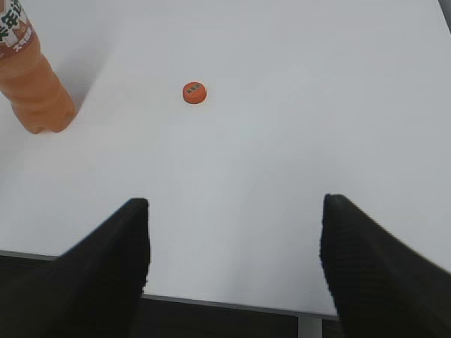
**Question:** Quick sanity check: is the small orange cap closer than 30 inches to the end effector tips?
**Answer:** Yes

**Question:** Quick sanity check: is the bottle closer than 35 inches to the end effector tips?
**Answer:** Yes

